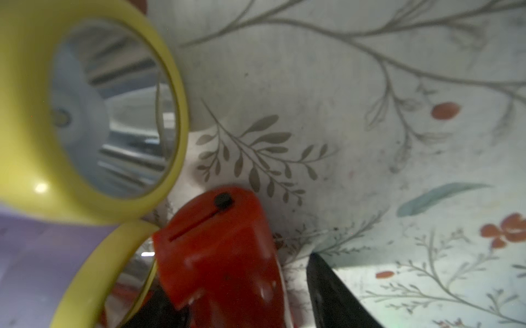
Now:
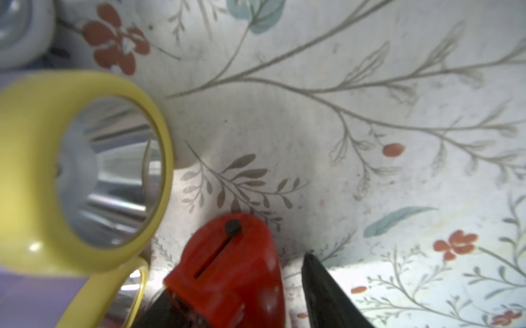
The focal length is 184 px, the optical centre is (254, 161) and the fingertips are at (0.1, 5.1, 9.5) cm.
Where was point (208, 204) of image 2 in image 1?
[224, 171]
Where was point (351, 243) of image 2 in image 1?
[381, 222]
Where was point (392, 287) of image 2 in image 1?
[424, 274]
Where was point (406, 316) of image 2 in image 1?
[436, 307]
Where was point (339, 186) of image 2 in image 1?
[373, 155]
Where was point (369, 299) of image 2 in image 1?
[395, 285]
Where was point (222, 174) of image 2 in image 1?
[240, 138]
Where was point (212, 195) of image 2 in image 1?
[229, 162]
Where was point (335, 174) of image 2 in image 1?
[369, 140]
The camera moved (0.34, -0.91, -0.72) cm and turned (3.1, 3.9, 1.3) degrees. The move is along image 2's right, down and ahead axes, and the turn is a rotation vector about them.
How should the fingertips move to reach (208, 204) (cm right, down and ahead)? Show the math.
Match in image 1: (224, 171)
Lens distortion: small, but non-square pixels can throw off triangulation
Depth: about 8.2 cm
Right of the camera = (x - centre x) * depth / focal length = (208 - 254) * 8.2 / 184 = -2.0 cm
Down from the camera = (y - centre y) * depth / focal length = (204 - 161) * 8.2 / 184 = 1.9 cm
From the fingertips = (right, down, depth) - fingertips = (-2.0, 1.9, 8.2) - (0.1, 5.1, 9.5) = (-2.1, -3.2, -1.3) cm
Between the fingers? no
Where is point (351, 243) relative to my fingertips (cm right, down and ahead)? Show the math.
Match in image 1: (381, 222)
Lens distortion: small
With the camera's turn undone = (381, 222) rotated by (-3.1, -3.9, -1.3) degrees = (367, 228)
Parallax in x = 367 - 351 = 16 px
Pixels from centre = 367 - 254 = 113 px
Depth = (focal length * move right - pixels from centre * move ahead) / parallax = (184 * 0.34 - 113 * (-0.72)) / 16 = (62.56 - (-81.36)) / 16 = 143.92 / 16 = 9.0 cm
Right of the camera: about 4.7 cm
Down from the camera: about 3.8 cm
From the fingertips = (right, down, depth) - fingertips = (4.7, 3.8, 9.0) - (0.1, 5.1, 9.5) = (4.6, -1.3, -0.5) cm
Between the fingers? maybe
